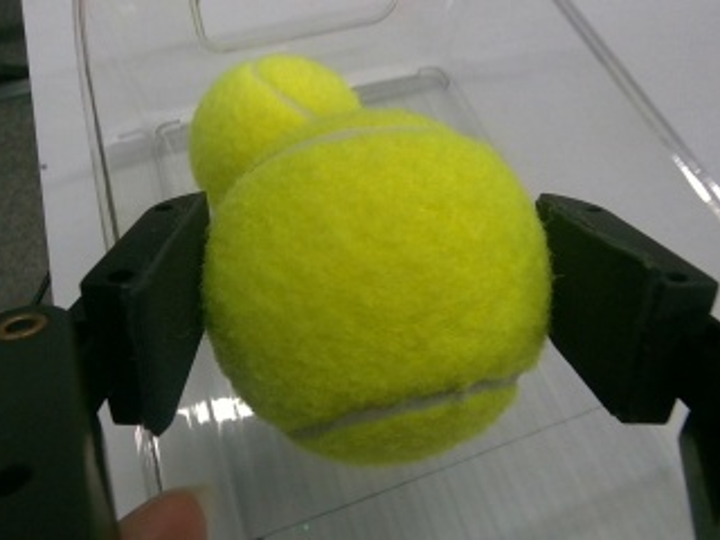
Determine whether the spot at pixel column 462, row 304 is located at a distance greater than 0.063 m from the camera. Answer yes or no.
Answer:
yes
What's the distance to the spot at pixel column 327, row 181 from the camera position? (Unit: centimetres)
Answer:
8.4 cm.
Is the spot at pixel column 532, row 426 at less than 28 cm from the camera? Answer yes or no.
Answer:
yes
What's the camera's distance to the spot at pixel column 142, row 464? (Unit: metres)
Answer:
I'd say 0.160 m.
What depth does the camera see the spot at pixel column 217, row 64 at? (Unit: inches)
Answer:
It's about 9.8 in away.
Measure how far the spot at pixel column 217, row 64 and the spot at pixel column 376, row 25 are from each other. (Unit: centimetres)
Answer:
Straight line: 9.1 cm.
